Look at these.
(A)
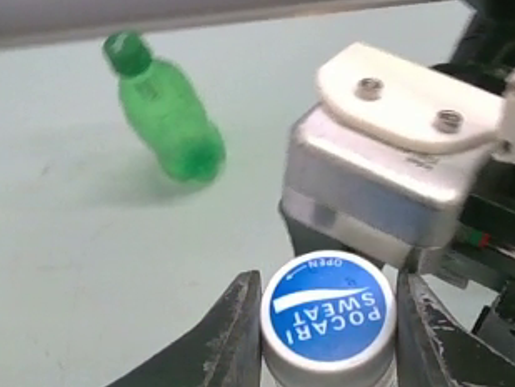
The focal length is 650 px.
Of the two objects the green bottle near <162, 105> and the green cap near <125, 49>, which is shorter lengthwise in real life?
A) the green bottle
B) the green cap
B) the green cap
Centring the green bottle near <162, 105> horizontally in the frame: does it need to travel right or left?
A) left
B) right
B) right
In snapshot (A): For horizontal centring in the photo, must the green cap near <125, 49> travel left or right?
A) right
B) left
A) right
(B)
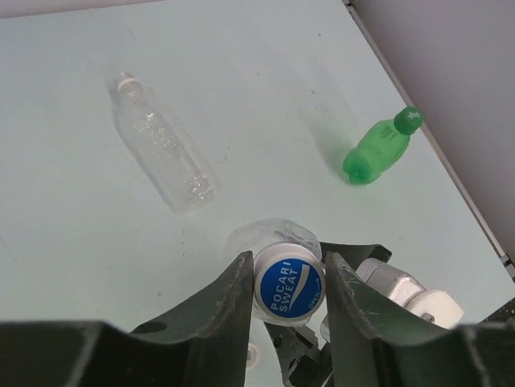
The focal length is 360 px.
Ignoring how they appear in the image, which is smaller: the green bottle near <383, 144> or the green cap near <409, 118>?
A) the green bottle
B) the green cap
B) the green cap
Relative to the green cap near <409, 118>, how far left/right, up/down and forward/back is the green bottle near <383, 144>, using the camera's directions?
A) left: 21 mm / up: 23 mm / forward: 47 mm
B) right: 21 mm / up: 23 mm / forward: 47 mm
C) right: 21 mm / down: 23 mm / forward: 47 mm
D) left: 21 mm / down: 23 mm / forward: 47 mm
D) left: 21 mm / down: 23 mm / forward: 47 mm
